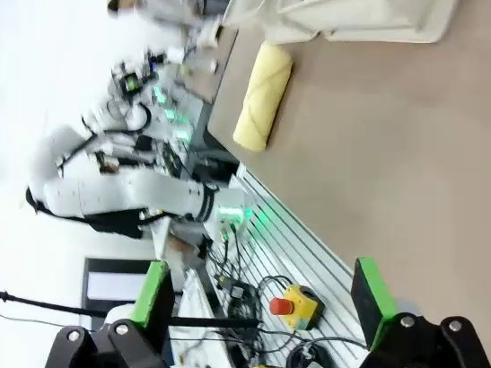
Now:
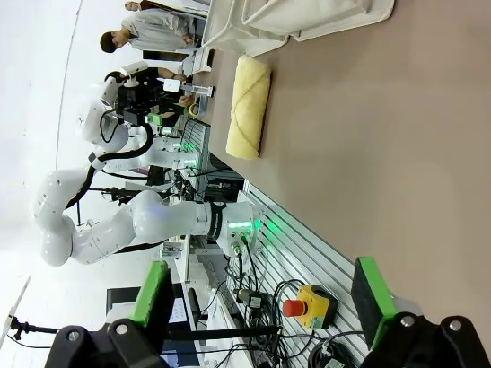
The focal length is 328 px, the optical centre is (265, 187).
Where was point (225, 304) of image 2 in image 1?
[203, 288]
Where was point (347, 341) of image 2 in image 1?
[330, 346]
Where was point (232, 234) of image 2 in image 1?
[222, 220]
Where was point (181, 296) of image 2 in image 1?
hidden
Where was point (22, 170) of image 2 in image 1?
[10, 121]
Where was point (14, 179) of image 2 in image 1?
[1, 129]
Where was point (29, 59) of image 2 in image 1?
[33, 9]
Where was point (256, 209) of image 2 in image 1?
[249, 198]
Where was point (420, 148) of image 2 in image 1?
[450, 180]
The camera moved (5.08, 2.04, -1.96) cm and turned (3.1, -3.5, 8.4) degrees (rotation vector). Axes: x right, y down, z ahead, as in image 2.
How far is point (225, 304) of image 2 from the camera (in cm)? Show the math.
Match in image 1: (203, 288)
Lens distortion: too large to triangulate
Depth ~ 127.1 cm
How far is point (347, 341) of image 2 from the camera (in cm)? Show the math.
Match in image 1: (330, 346)
Lens distortion: too large to triangulate
Depth ~ 59.8 cm
